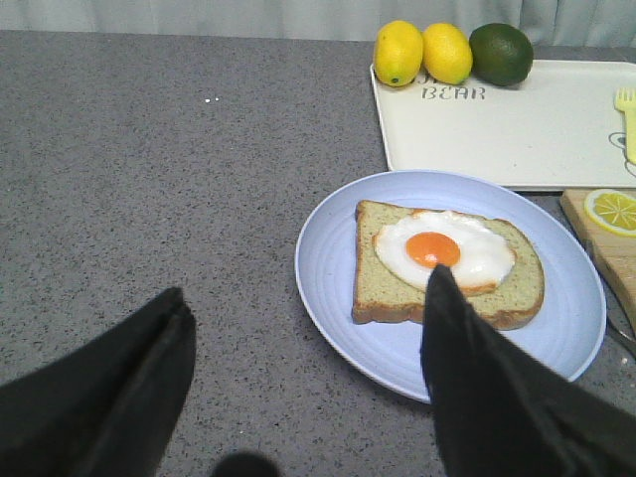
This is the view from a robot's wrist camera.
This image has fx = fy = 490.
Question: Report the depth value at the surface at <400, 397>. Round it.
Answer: Estimated at 0.32 m.

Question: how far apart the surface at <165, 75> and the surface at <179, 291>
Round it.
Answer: My estimate is 0.59 m.

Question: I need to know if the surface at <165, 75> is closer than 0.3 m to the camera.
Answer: No.

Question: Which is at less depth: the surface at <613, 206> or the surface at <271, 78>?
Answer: The closer one is the surface at <613, 206>.

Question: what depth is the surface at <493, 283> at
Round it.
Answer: I'd say 0.35 m.

